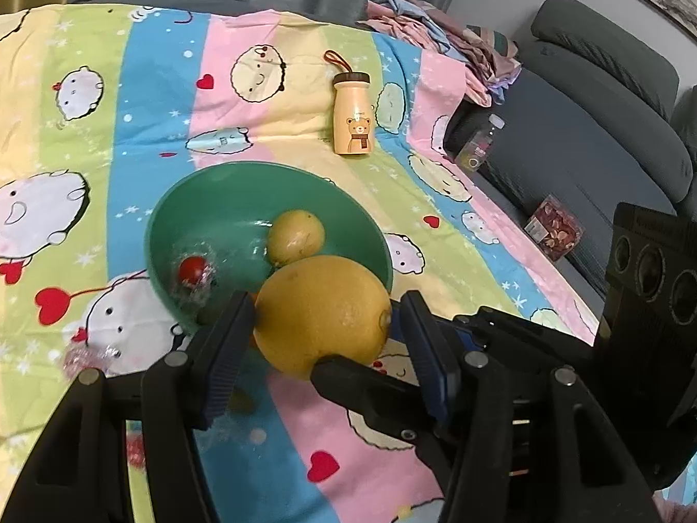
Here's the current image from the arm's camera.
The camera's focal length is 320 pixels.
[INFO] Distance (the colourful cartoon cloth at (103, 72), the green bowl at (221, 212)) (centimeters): 28
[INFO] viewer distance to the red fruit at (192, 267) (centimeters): 26
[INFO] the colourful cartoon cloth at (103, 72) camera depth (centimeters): 32
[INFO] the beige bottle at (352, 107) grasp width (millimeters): 67
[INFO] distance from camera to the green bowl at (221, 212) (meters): 0.31
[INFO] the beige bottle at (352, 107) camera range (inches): 20
